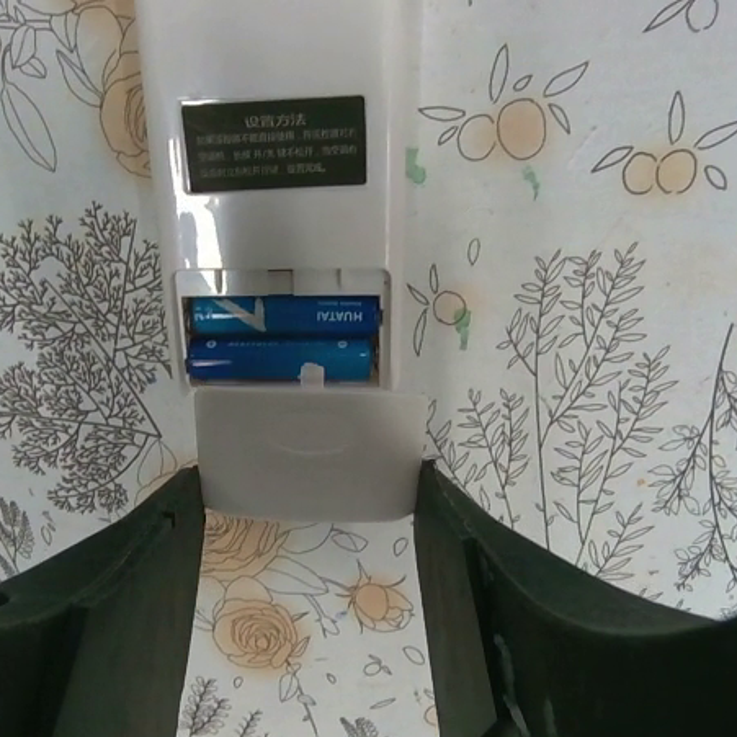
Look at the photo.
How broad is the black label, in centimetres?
1.6 cm.
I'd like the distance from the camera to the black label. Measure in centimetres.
12.9 cm.
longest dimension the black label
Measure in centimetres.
3.6 cm.
